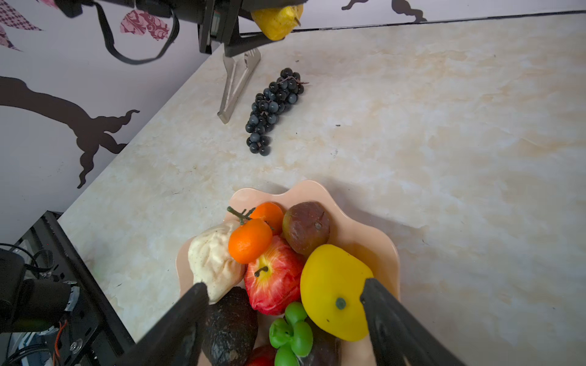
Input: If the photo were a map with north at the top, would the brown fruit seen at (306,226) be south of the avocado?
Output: No
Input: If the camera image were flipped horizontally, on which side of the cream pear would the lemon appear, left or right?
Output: Left
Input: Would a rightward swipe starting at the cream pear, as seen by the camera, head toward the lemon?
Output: Yes
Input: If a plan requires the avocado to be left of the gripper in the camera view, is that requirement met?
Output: Yes
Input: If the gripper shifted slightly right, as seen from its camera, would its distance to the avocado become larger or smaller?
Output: Larger
